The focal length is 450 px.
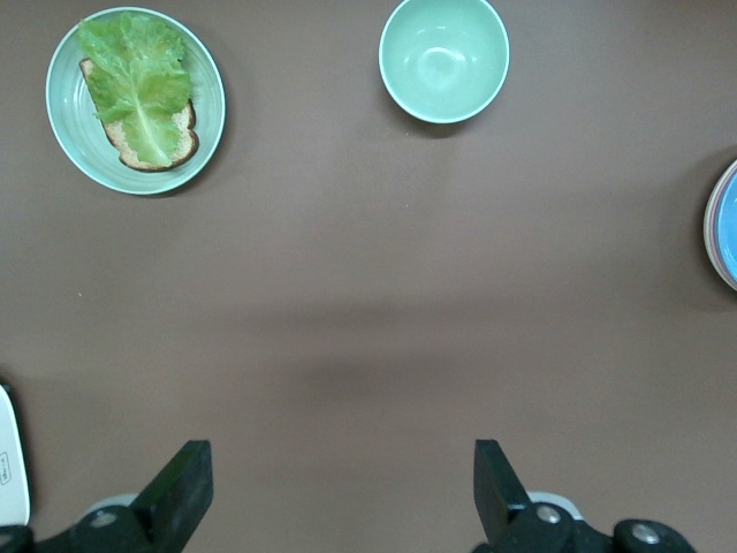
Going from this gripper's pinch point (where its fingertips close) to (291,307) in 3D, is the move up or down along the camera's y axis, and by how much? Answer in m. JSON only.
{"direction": "up", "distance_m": 0.031}

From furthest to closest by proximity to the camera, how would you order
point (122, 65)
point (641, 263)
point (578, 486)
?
point (578, 486)
point (641, 263)
point (122, 65)

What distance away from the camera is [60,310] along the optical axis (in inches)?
21.84

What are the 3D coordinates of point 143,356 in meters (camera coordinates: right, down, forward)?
(-0.290, 0.095, 0.563)

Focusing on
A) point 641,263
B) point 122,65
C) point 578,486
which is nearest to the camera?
point 122,65

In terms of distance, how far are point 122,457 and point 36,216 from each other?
1.068 ft

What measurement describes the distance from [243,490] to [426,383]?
0.283 meters

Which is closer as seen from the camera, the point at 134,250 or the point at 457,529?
the point at 134,250

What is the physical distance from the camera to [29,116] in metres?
0.521

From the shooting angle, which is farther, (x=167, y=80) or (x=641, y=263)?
(x=641, y=263)

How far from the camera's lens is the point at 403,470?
58.2cm

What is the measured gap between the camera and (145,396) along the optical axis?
571 millimetres

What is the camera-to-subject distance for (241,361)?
56.2 cm

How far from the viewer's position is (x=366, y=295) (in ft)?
1.798

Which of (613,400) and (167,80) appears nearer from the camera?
(167,80)

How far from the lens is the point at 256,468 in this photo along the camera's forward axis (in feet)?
1.915

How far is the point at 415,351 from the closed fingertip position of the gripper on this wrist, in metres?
0.400

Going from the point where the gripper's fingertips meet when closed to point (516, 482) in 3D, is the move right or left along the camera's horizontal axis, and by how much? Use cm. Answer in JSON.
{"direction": "right", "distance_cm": 5.0}

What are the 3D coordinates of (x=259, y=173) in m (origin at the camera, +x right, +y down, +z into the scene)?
(-0.133, -0.128, 0.529)

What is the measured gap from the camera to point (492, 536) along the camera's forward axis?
0.121m

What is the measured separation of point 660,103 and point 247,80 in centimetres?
48.0

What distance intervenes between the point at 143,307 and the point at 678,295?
2.179ft

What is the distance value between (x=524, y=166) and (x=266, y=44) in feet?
1.084

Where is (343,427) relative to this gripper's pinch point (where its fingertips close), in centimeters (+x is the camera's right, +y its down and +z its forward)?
(-2.6, 12.6, 41.0)

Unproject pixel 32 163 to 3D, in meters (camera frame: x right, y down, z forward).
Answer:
(-0.406, -0.142, 0.529)

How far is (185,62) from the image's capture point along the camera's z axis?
0.505 m

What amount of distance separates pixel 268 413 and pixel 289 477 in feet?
0.306
